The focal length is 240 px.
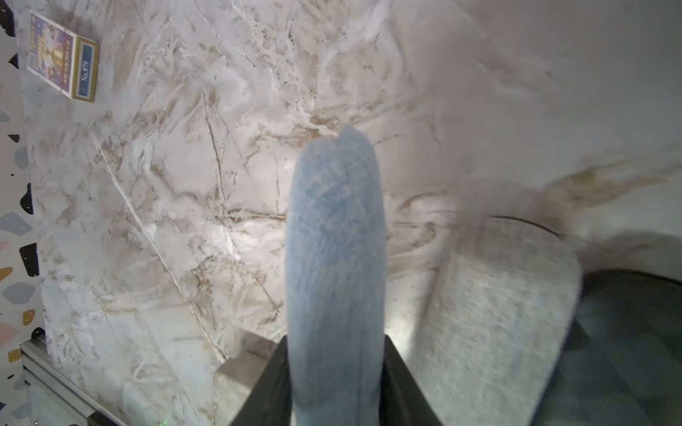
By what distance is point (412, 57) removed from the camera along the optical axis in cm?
15.2

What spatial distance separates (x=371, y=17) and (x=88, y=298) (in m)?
0.46

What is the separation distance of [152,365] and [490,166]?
40.4 cm

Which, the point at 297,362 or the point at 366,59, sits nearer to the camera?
the point at 297,362

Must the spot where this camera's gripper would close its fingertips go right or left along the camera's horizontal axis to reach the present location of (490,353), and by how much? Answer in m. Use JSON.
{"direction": "right", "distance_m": 0.078}

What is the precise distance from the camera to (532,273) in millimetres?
115

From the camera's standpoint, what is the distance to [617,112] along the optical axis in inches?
4.81

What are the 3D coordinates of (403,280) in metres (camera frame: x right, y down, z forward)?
(0.048, 0.046, 0.171)

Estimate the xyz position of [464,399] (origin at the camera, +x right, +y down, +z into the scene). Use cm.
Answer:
(7.0, 9.5, 13.0)

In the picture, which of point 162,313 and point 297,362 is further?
point 162,313

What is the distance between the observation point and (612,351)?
0.359 ft

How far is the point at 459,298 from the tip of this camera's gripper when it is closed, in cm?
7.3

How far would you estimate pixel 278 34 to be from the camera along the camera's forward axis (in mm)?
181

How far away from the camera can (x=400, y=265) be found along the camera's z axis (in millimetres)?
171

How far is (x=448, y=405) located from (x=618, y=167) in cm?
14.9

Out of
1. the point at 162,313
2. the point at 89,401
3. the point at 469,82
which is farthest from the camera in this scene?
the point at 89,401

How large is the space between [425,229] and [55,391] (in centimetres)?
63.5

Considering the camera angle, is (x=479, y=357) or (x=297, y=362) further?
(x=479, y=357)

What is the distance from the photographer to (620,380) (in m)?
0.11

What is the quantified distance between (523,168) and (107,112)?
1.264 feet

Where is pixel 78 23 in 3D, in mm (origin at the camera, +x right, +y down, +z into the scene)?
(-278, -190, 258)

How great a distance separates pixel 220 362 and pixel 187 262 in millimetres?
103

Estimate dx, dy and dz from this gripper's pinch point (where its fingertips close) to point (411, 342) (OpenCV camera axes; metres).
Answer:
(0.055, 0.038, 0.080)

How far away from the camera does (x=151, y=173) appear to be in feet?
0.82

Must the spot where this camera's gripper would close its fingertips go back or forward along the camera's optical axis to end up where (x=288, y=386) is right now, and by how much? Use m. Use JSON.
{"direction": "back", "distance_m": 0.017}

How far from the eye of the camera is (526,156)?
0.452 ft

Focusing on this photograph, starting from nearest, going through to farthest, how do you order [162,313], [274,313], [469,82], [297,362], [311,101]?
1. [297,362]
2. [469,82]
3. [311,101]
4. [274,313]
5. [162,313]
